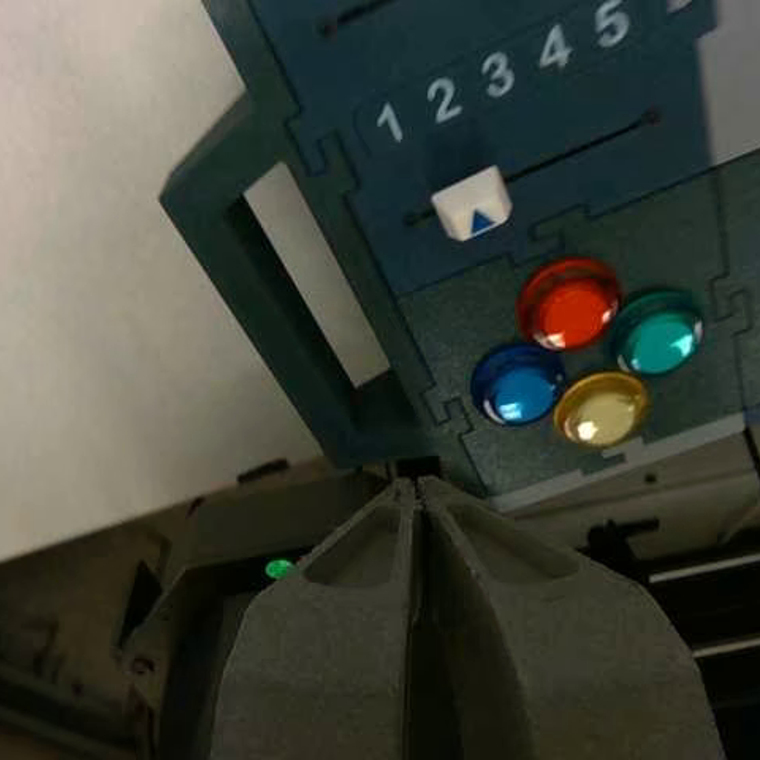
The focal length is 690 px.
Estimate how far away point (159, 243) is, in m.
0.29
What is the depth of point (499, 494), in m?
0.26
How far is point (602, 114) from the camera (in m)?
0.18
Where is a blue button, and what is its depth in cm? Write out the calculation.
Pixel: (518, 385)
Opposite edges: (471, 383), (564, 383)
Apparent size = 564 - 471 = 93 px
True size ≈ 3.2 cm
Depth = focal length * true size / apparent size = 690 * 3.2 / 93 = 23.7 cm
